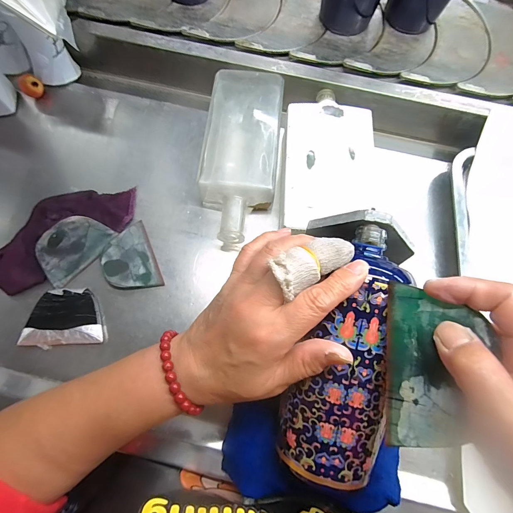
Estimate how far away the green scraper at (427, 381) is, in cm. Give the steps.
Edge pixels: (420, 288), (420, 448)
Actual span ~ 9.5 cm
Span in the image = 448 - 288 = 160 px
Focal length ~ 300 px
Depth = focal length * actual span / span in the image = 300 * 9.5 / 160 = 17.8 cm
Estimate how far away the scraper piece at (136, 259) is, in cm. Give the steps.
Edge pixels: (133, 222), (156, 287)
Actual span ~ 8.0 cm
Span in the image = sqrt((156 - 133)**2 + (287 - 222)**2) = 69 px
Depth = focal length * actual span / span in the image = 300 * 8.0 / 69 = 34.8 cm
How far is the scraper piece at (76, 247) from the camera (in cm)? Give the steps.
Edge pixels: (53, 287), (117, 233)
Actual span ~ 9.6 cm
Span in the image = sqrt((117 - 53)**2 + (287 - 233)**2) = 84 px
Depth = focal length * actual span / span in the image = 300 * 9.6 / 84 = 34.3 cm
